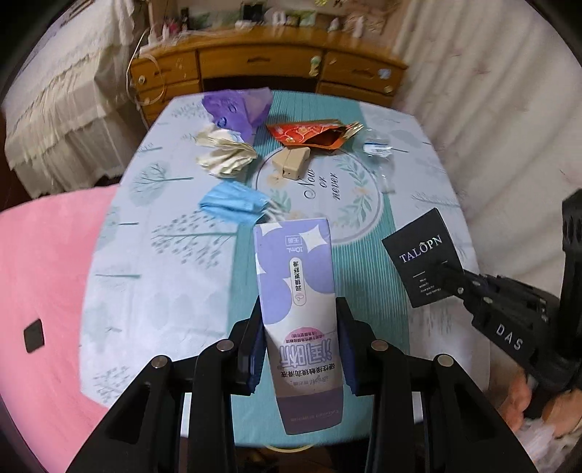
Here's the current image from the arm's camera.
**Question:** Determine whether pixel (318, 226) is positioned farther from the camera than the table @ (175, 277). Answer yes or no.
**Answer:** no

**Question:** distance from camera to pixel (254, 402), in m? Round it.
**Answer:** Roughly 0.21 meters from the viewpoint.

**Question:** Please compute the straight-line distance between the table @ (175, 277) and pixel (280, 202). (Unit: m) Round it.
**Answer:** About 0.18 meters apart.

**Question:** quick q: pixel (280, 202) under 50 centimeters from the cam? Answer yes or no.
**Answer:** yes

